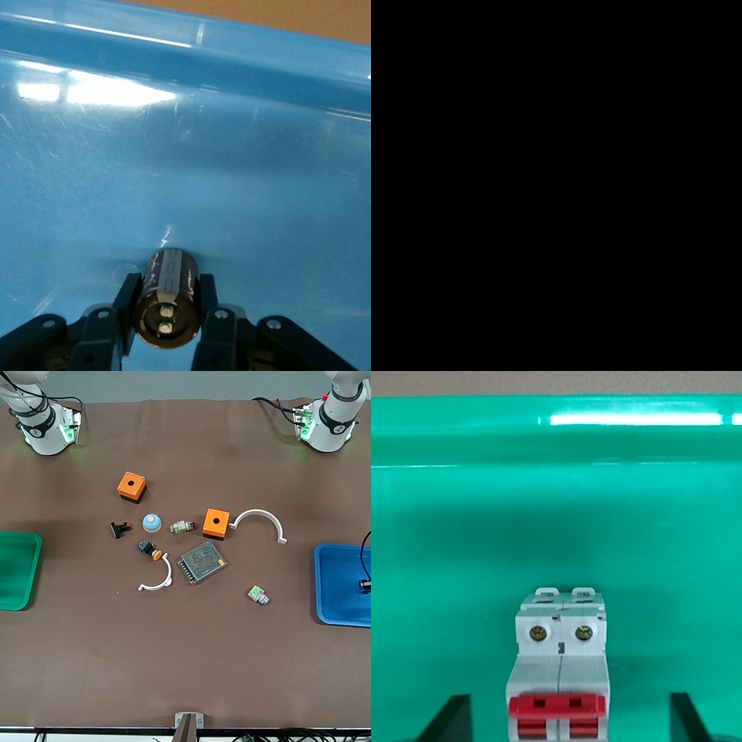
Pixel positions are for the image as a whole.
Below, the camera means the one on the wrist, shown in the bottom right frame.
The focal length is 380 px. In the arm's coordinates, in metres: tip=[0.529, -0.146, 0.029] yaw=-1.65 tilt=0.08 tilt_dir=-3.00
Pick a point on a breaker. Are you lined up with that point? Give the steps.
Breaker: at (560, 706)
Going straight down, the gripper lands at: (569, 704)
Gap right in the picture ≈ -0.002 m
Gap up in the picture ≈ 0.019 m
Picture right, in the arm's axes = (cos(yaw), sin(yaw)) = (cos(-1.65), sin(-1.65)) = (-0.079, -0.997)
Picture up, in the arm's axes = (-sin(yaw), cos(yaw)) = (0.997, -0.079)
Move = gap right × picture right + gap up × picture up = -0.002 × (-0.079, -0.997) + 0.019 × (0.997, -0.079) = (0.019, 0.000) m
Goal = tip + move = (0.529, -0.146) + (0.019, 0.000) = (0.548, -0.146) m
Length of the move = √(0.019² + 0.000²) = 0.019 m
Lined up (within 0.02 m)? 0.019 < 0.02, so yes
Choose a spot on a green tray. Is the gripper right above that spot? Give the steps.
Green tray: at (593, 413)
Going straight down, the gripper lands at: (569, 704)
Gap right in the picture ≈ 0.012 m
Gap up in the picture ≈ 0.119 m
Picture right, in the arm's axes = (cos(yaw), sin(yaw)) = (cos(-1.65), sin(-1.65)) = (-0.079, -0.997)
Picture up, in the arm's axes = (-sin(yaw), cos(yaw)) = (0.997, -0.079)
Move = gap right × picture right + gap up × picture up = 0.012 × (-0.079, -0.997) + 0.119 × (0.997, -0.079) = (0.118, -0.021) m
Goal = tip + move = (0.529, -0.146) + (0.118, -0.021) = (0.647, -0.167) m
Length of the move = √(0.118² + (-0.021)²) = 0.120 m
Lined up (within 0.02 m)? 0.120 ≥ 0.02, so no
